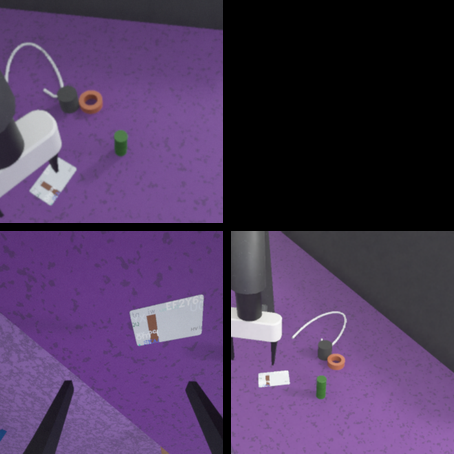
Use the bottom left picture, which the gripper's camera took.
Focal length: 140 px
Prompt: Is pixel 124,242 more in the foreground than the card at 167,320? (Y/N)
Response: Y

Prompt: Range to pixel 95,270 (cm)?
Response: 15.3 cm

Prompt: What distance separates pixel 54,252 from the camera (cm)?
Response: 14.8 cm

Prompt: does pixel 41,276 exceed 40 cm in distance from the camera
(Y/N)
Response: N

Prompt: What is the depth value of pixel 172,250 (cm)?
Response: 13.5 cm

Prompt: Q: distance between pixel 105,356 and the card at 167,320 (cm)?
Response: 10.5 cm

